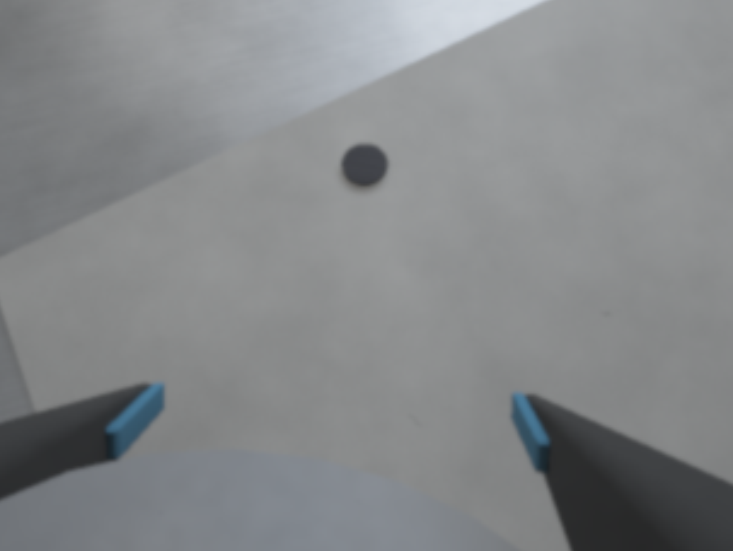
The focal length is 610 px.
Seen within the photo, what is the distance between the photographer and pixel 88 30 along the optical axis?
27.7 centimetres

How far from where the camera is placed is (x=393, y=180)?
249 millimetres

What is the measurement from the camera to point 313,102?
26.3 cm

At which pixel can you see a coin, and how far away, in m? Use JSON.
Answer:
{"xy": [364, 165], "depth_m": 0.249}

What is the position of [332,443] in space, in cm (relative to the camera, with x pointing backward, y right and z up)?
(-21.9, -1.1, -5.8)

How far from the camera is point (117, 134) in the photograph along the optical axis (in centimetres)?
26.0

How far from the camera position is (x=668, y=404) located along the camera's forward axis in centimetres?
22.0

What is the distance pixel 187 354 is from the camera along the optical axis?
229 millimetres

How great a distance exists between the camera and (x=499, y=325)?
0.755ft

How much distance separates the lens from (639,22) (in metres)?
0.271

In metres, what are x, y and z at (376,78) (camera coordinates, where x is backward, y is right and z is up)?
(-0.266, 0.005, 0.089)
